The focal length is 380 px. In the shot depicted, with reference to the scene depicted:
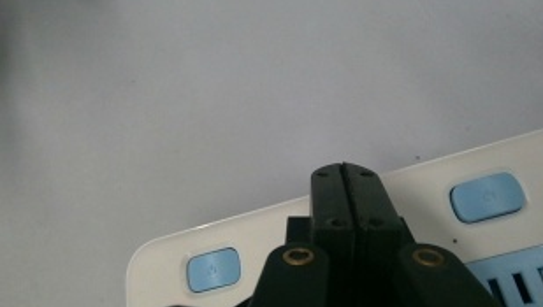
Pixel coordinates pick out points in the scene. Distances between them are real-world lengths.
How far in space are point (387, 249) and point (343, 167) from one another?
3.6 centimetres

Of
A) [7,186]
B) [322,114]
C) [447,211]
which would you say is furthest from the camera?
[7,186]

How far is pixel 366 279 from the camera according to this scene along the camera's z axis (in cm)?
7.3

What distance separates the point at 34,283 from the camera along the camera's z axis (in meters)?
0.18

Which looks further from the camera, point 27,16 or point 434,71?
point 27,16

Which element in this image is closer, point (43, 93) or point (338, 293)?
point (338, 293)

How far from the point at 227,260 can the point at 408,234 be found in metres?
0.06

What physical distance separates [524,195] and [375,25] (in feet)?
0.33

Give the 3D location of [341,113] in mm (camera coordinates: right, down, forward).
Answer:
(30, -17, 158)

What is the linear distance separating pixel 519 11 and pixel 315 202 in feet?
0.43

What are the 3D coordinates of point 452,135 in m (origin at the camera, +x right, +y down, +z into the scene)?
(0.068, -0.007, 0.139)

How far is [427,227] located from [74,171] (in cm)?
16.7

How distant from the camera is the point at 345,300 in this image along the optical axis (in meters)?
0.07

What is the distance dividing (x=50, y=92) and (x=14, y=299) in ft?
0.36

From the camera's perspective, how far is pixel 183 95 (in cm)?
18.9

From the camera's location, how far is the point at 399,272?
0.07 m

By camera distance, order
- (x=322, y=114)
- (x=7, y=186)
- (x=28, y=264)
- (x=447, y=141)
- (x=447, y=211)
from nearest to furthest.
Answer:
(x=447, y=211)
(x=447, y=141)
(x=322, y=114)
(x=28, y=264)
(x=7, y=186)

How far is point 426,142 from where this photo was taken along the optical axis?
0.464 feet

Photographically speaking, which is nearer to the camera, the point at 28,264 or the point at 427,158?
the point at 427,158

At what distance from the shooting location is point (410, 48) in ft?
0.52

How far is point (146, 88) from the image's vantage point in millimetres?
199

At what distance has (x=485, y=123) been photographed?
13.7 cm

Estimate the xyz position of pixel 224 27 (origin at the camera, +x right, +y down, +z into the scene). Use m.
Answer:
(-0.023, -0.064, 0.197)
